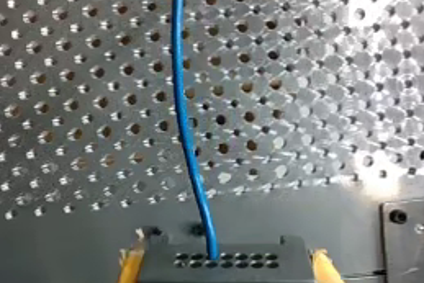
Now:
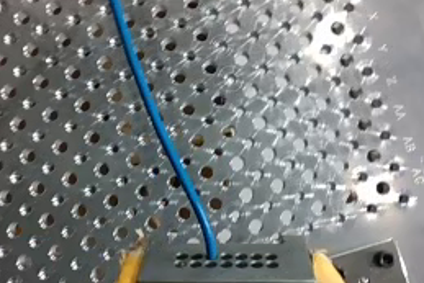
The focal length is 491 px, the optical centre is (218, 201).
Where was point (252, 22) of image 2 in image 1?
out of view
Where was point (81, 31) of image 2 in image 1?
out of view
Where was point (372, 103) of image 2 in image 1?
out of view
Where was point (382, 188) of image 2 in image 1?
out of view
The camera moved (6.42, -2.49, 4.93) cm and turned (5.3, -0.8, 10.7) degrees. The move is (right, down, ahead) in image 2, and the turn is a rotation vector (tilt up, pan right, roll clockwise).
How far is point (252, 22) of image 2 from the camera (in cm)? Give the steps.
Match in image 1: out of view, so can't triangulate
Depth ≈ 29.8 cm
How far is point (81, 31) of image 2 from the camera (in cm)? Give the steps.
Match in image 1: out of view, so can't triangulate
Depth ≈ 29.7 cm
